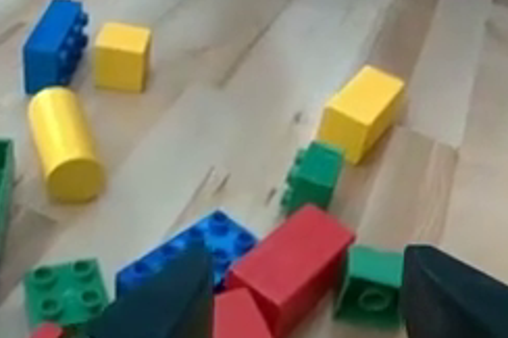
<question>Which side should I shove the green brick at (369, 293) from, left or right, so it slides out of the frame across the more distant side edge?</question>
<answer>Right</answer>
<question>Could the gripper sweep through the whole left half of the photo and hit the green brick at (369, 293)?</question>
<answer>No</answer>
